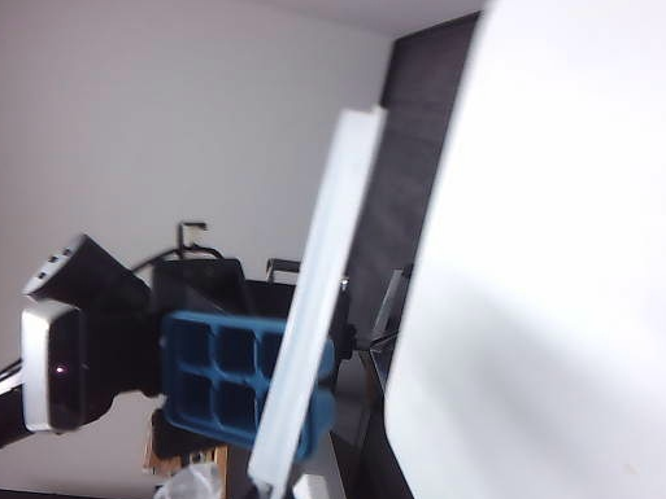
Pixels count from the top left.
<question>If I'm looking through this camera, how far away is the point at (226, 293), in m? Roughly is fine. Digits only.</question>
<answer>0.36</answer>
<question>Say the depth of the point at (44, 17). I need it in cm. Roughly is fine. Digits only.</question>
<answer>251</answer>
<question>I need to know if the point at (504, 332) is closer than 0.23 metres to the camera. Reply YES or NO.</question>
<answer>NO</answer>
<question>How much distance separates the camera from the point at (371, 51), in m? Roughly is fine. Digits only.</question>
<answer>2.65</answer>
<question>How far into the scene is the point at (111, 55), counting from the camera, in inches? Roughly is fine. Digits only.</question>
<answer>101</answer>
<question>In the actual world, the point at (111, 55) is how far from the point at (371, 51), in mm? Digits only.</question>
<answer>1133</answer>
